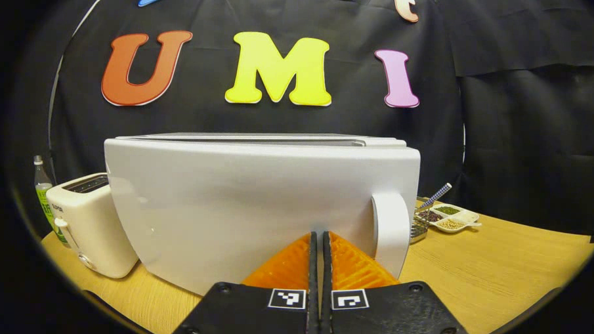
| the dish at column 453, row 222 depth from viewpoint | 16 in |
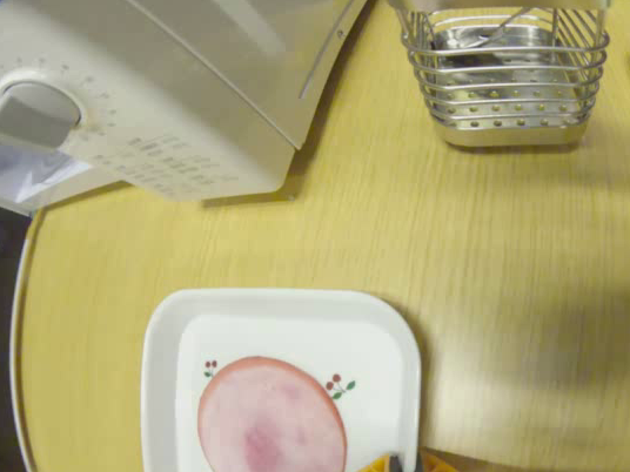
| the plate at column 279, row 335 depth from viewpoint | 7 in |
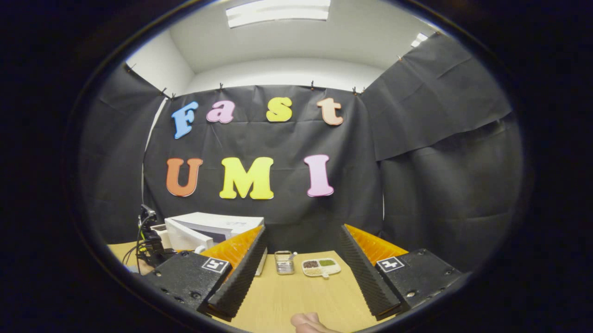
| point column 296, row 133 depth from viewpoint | 41 in |
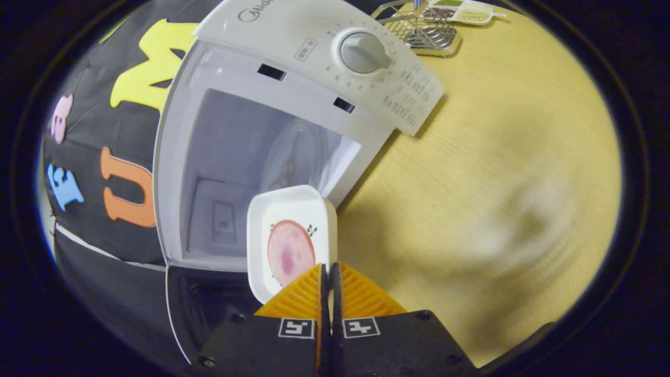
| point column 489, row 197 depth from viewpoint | 6 in |
